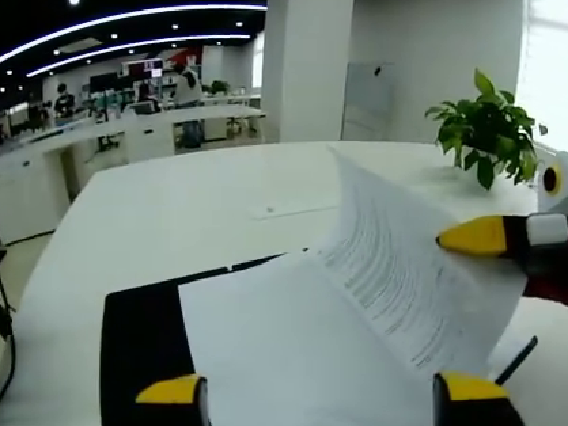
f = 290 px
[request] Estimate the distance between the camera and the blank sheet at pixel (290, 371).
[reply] 0.24 m
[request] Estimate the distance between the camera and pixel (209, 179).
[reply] 0.73 m
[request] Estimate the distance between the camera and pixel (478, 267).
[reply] 0.17 m
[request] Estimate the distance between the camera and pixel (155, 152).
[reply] 2.11 m
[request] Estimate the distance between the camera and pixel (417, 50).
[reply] 2.47 m
